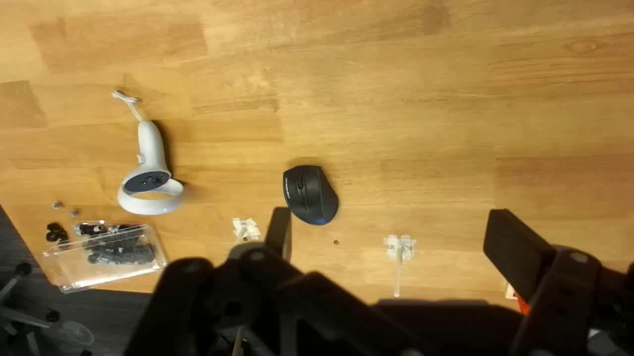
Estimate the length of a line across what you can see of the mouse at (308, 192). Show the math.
True size ≈ 9.6 cm
Edges: (294, 167), (325, 223)
Size in the image = √((325 - 294)² + (223 - 167)²) = 64 px
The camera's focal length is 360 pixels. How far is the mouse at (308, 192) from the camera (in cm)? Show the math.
Depth = focal length × true size / size in the image = 360 × 9.6 / 64 = 54.0 cm
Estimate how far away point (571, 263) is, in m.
0.111
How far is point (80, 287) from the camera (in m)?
0.726
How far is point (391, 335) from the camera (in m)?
0.073
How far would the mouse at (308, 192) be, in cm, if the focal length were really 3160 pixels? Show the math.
Depth = focal length × true size / size in the image = 3160 × 9.6 / 64 = 474.0 cm
